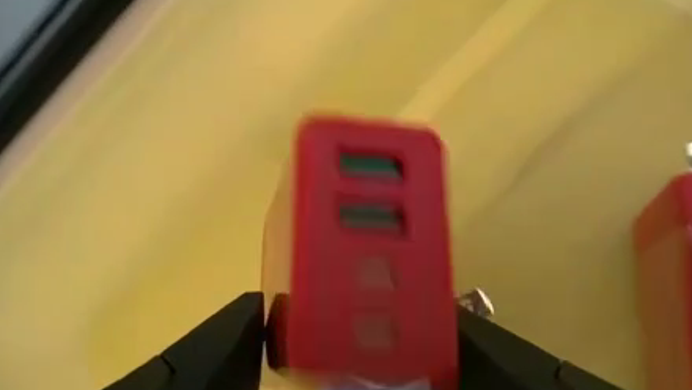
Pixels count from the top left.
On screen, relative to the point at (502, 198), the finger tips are lower.
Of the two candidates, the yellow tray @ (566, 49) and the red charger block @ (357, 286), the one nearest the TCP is the red charger block.
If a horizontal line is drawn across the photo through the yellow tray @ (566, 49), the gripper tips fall below it.
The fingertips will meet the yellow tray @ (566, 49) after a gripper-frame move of 7.7 cm to the right, 5.4 cm up and 7.6 cm forward.
